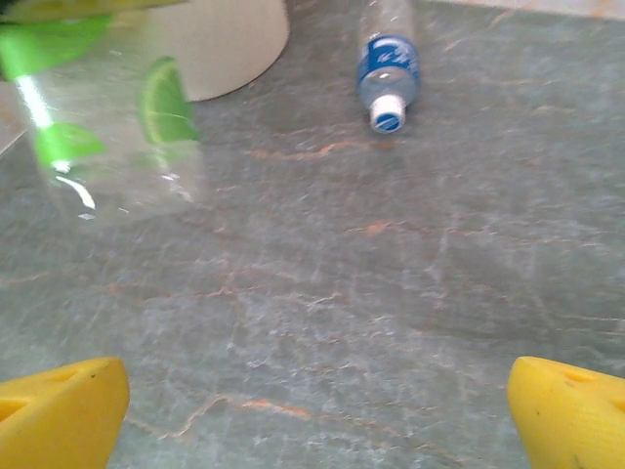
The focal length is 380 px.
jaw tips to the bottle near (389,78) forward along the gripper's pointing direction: 0.323 m
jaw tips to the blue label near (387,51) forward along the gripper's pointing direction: 0.342 m
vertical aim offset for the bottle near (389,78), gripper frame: 0.045 m up
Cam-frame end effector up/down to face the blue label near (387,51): up
